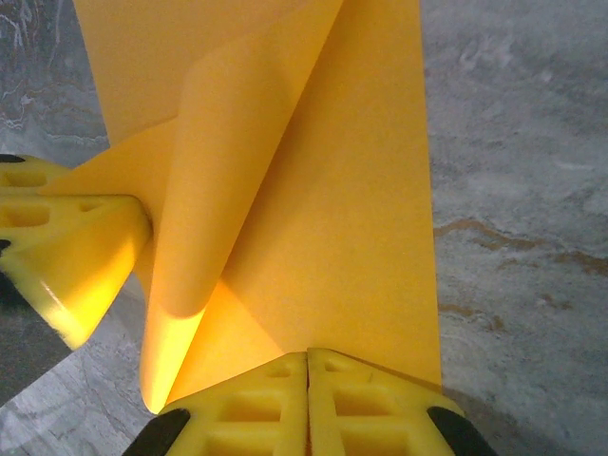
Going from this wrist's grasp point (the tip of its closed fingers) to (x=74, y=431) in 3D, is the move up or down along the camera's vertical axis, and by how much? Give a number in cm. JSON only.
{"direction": "down", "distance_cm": 8.0}

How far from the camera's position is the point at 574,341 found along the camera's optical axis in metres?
0.061

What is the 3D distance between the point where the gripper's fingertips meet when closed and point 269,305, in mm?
19

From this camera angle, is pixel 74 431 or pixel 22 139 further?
pixel 74 431

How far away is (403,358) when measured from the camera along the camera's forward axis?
79 millimetres

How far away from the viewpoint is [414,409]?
0.205 ft

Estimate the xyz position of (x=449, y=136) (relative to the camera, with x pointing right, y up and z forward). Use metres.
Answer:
(0.025, 0.016, 0.064)

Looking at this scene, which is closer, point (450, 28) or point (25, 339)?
point (450, 28)

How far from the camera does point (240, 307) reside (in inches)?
4.05

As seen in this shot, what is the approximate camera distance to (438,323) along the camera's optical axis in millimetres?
73

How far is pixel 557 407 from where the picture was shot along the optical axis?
6.5cm

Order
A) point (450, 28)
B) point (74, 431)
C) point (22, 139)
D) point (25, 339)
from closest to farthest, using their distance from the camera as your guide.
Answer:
1. point (450, 28)
2. point (25, 339)
3. point (22, 139)
4. point (74, 431)

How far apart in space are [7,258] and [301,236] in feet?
0.204

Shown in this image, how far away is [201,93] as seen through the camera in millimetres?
72

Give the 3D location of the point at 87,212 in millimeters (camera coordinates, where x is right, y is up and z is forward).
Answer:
(-56, 4, 96)

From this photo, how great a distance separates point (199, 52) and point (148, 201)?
44 mm

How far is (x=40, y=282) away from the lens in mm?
82

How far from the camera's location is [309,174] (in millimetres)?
81

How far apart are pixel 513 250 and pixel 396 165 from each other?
0.025 meters

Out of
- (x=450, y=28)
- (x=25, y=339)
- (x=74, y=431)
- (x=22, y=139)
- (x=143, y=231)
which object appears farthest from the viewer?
(x=74, y=431)

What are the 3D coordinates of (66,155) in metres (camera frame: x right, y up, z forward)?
(-0.091, 0.028, 0.140)

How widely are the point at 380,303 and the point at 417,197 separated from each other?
0.080 feet

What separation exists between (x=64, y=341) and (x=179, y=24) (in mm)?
86

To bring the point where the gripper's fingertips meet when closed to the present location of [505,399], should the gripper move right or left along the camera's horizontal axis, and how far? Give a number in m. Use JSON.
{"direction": "right", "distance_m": 0.037}

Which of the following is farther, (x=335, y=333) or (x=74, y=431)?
(x=74, y=431)

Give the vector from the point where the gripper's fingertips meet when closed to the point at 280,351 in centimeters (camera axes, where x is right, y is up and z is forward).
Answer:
(-0.8, 0.3, 0.5)
